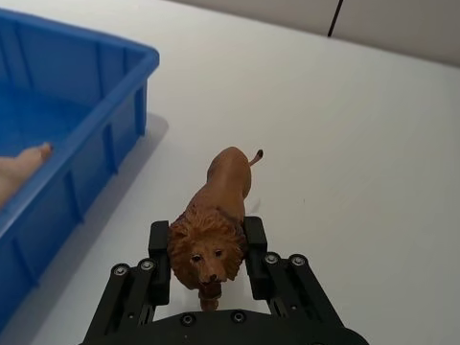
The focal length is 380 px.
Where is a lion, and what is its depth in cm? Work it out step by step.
Location: (218, 206)
Edges: (175, 220), (243, 232)
Apparent size = sqrt((243 - 175)^2 + (232 - 220)^2) = 69 px
True size ≈ 2.9 cm
Depth = focal length * true size / apparent size = 380 * 2.9 / 69 = 16.0 cm
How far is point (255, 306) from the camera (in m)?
0.22
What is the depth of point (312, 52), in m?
0.45
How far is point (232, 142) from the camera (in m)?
0.32
